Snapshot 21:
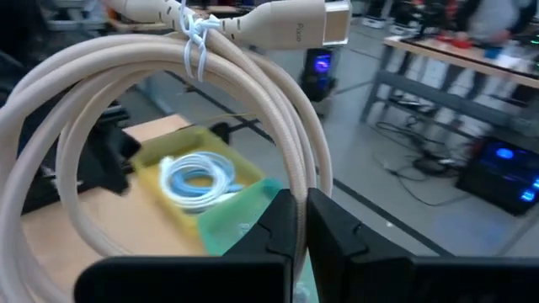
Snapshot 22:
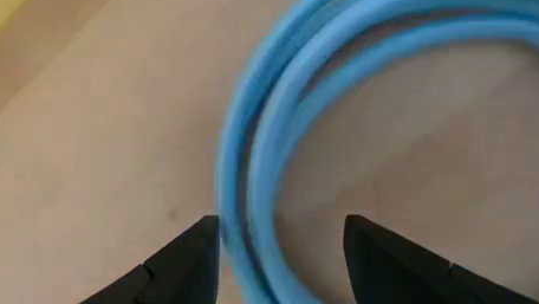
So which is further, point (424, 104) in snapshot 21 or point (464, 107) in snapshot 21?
point (424, 104) in snapshot 21
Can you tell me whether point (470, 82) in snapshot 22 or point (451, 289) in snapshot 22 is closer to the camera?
point (451, 289) in snapshot 22
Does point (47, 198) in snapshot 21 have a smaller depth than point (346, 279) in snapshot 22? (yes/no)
no
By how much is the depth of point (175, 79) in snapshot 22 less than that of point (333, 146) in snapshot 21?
2.32 metres
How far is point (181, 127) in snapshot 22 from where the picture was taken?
approx. 0.12 metres
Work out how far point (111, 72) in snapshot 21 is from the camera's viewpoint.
approx. 0.09 metres
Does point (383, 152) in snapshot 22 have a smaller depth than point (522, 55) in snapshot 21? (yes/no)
yes
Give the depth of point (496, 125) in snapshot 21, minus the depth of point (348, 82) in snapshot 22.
1.92 metres
